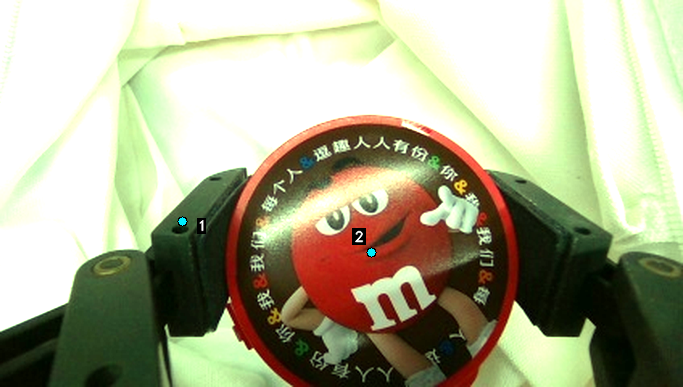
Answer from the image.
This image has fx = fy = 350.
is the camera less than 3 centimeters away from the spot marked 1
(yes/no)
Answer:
no
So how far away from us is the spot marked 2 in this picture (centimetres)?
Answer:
8.0
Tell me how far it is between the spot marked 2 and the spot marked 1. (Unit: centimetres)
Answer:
4.2
